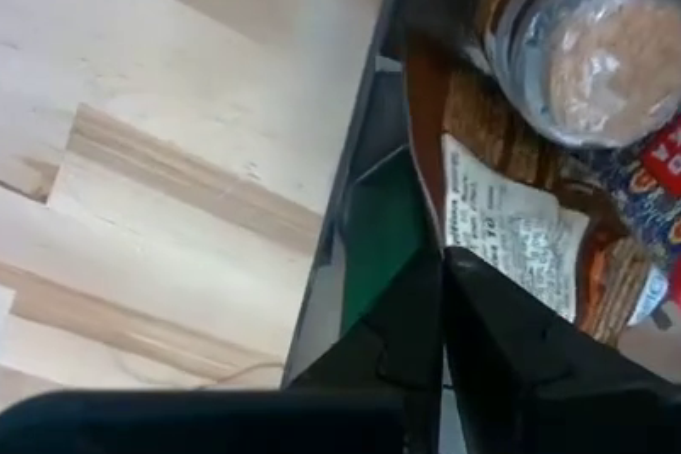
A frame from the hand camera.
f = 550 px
Reading the image from its right edge, does the white label @ column 457, row 228 come later than the jar @ column 590, row 43?
Yes.

Which way, left or right, is the correct direction to pan the camera to centre the jar @ column 590, row 43?
Right.

